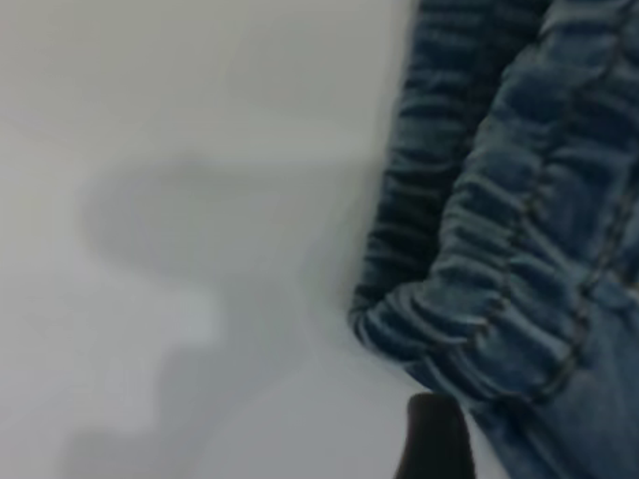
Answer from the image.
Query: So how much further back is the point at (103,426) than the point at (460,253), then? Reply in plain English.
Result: That's about 3.2 centimeters.
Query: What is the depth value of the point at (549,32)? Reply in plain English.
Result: Roughly 21.2 centimeters.
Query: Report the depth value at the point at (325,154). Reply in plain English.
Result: That's 23.7 centimeters.
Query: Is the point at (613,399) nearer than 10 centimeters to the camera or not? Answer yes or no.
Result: no
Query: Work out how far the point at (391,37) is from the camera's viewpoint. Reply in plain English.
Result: Around 23.7 centimeters.
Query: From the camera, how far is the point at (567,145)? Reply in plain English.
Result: That's 21.2 centimeters.
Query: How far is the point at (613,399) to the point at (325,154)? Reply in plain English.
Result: They're about 10.1 centimeters apart.
